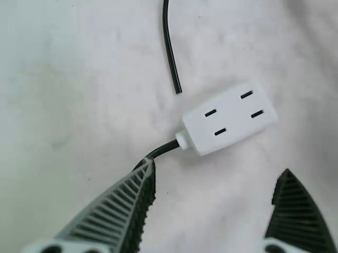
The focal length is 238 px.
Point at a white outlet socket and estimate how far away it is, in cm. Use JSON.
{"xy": [227, 118], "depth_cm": 12.8}
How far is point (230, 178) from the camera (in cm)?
14.5
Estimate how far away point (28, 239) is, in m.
0.170
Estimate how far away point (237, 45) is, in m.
0.148
